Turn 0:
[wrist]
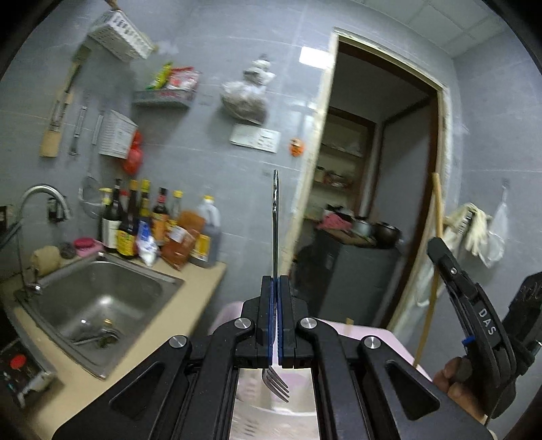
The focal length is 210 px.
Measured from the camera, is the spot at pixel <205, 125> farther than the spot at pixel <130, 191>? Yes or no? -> yes
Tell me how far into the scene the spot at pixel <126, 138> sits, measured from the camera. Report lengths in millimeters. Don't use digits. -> five hundred seventy-seven millimetres
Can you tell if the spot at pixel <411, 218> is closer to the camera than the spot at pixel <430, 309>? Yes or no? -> no
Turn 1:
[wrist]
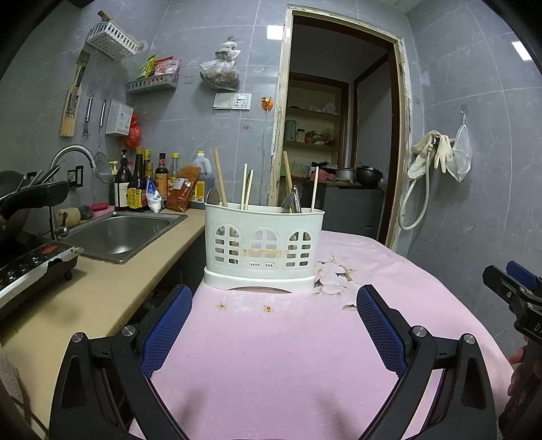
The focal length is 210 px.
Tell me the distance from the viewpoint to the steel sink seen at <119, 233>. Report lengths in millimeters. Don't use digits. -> six hundred forty-nine millimetres
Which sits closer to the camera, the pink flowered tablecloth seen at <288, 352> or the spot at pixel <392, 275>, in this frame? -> the pink flowered tablecloth seen at <288, 352>
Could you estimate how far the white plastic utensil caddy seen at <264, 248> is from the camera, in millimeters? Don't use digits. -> two hundred ninety-eight millimetres
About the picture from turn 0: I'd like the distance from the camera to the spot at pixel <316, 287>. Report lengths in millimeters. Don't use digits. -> one thousand four hundred thirty-three millimetres
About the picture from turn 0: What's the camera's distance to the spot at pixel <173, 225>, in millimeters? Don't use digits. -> seven hundred twenty-three millimetres
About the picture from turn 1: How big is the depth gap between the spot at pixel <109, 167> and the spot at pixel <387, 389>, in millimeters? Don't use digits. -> five hundred forty-five millimetres
